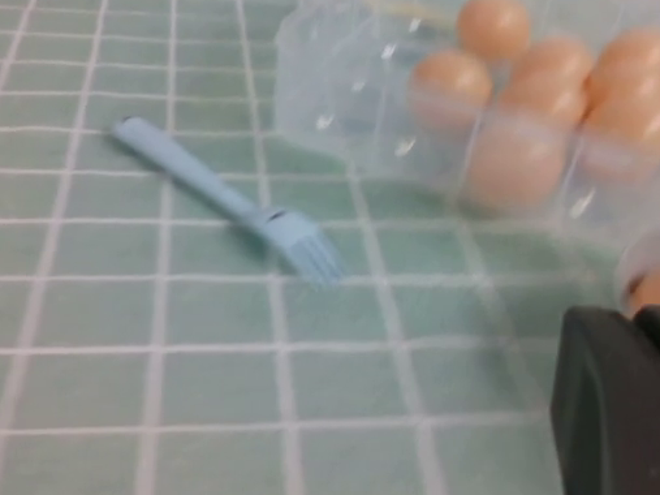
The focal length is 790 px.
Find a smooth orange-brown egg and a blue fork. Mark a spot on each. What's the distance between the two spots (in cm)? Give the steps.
Smooth orange-brown egg: at (494, 22), depth ≈ 51.6 cm
Blue fork: at (289, 231), depth ≈ 34.0 cm
Gap across the image ≈ 17.8 cm
Depth gap = 51.6 − 34.0 = 17.6 cm
Total distance = √(gap across the image² + depth gap²) = √(17.8² + 17.6²) = 25.0 cm
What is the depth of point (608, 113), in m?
0.426
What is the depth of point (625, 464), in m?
0.073
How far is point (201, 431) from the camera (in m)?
0.262
